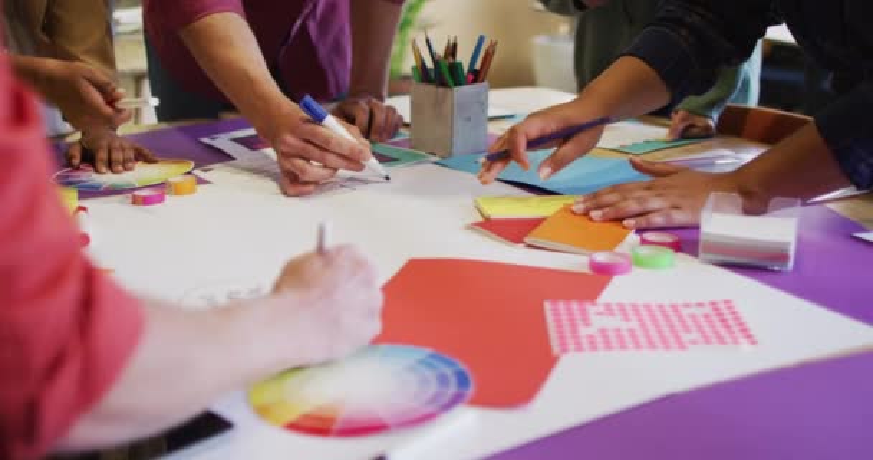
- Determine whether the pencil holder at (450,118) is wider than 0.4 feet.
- No.
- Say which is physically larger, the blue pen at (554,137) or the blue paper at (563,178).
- The blue paper.
